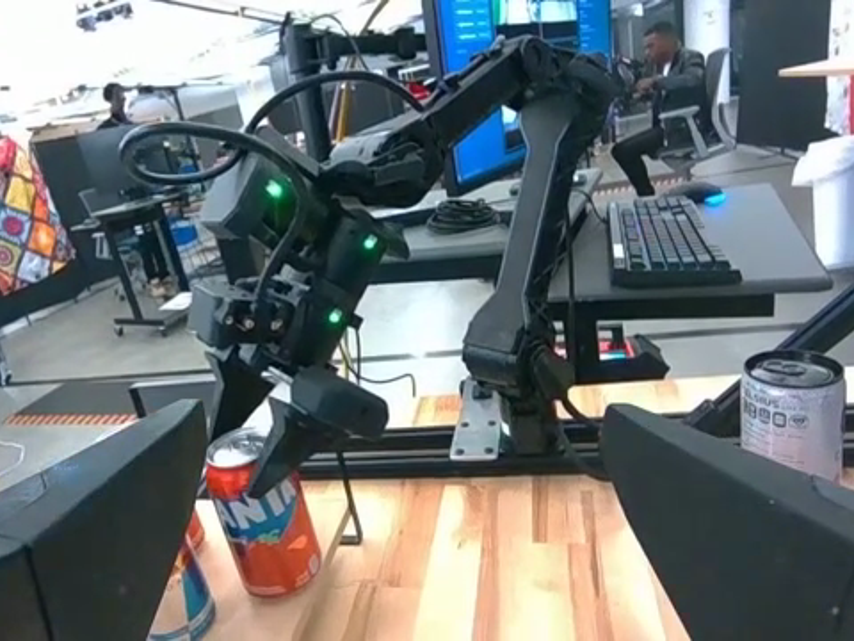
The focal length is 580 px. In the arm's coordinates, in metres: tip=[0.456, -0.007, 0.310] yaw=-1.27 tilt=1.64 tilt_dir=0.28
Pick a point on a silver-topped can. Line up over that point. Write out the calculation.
Silver-topped can: at (794, 385)
Going straight down, the gripper lands: below the picture
Gap right in the picture: about 0.252 m
Gap up in the picture: about 0.241 m
Picture right, in the arm's axes = (cos(yaw), sin(yaw)) = (cos(-1.27), sin(-1.27)) = (0.296, -0.955)
Picture up, in the arm's axes = (-sin(yaw), cos(yaw)) = (0.955, 0.296)
Move = gap right * picture right + gap up * picture up = 0.252 * (0.296, -0.955) + 0.241 * (0.955, 0.296) = (0.305, -0.169) m
New position = tip + move = (0.456, -0.007) + (0.305, -0.169) = (0.761, -0.176) m
Length of the move = sqrt(0.305^2 + (-0.169)^2) = 0.349 m
Lined up before the move (within 0.02 m)? 0.349 >= 0.02, so no
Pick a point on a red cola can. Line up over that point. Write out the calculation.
Red cola can: at (267, 526)
Going straight down, the gripper lands: below the picture
Gap right in the picture: about -0.109 m
Gap up in the picture: about 0.262 m
Picture right, in the arm's axes = (cos(yaw), sin(yaw)) = (cos(-1.27), sin(-1.27)) = (0.296, -0.955)
Picture up, in the arm's axes = (-sin(yaw), cos(yaw)) = (0.955, 0.296)
Move = gap right * picture right + gap up * picture up = -0.109 * (0.296, -0.955) + 0.262 * (0.955, 0.296) = (0.218, 0.182) m
New position = tip + move = (0.456, -0.007) + (0.218, 0.182) = (0.674, 0.175) m
Length of the move = sqrt(0.218^2 + 0.182^2) = 0.284 m
Lined up before the move (within 0.02 m)? 0.284 >= 0.02, so no
